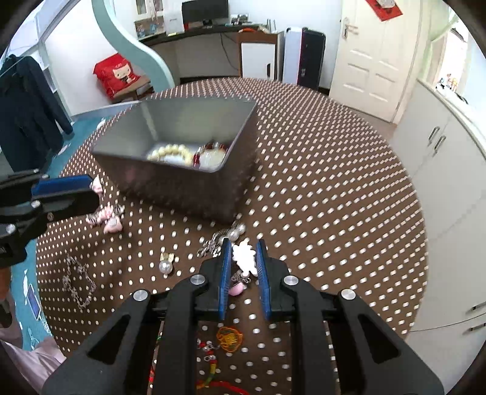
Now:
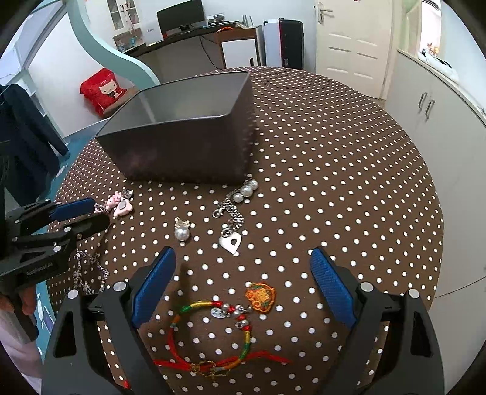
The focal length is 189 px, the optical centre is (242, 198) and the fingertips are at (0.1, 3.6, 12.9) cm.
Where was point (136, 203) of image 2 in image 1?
[126, 222]
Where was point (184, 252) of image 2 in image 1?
[166, 284]
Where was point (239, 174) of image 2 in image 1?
[228, 215]
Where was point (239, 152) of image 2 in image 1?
[230, 194]
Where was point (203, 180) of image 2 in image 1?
[193, 212]
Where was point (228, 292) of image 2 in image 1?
[202, 328]
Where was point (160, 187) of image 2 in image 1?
[151, 211]
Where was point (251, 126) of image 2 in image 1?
[250, 158]
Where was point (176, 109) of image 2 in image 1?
[179, 127]
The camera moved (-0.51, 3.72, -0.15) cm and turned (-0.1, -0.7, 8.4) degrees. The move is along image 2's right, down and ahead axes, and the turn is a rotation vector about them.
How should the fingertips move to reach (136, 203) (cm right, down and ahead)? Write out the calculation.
In image 1: (126, 222)
Lens distortion: too large to triangulate
Depth ≈ 17.2 cm
Right of the camera ≈ -11.0 cm
Down from the camera ≈ 0.5 cm
Offset = (right, down, depth) − fingertips = (-11.0, 0.5, 17.2) − (0.1, 3.6, 12.9) = (-11.1, -3.1, 4.3) cm
Between the fingers? no
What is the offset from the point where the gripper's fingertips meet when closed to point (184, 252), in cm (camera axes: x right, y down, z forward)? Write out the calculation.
In image 1: (166, 284)
Lens distortion: too large to triangulate
Depth ≈ 13.8 cm
Right of the camera ≈ -4.6 cm
Down from the camera ≈ 4.2 cm
Offset = (right, down, depth) − fingertips = (-4.6, 4.2, 13.8) − (0.1, 3.6, 12.9) = (-4.7, 0.6, 0.9) cm
Between the fingers? maybe
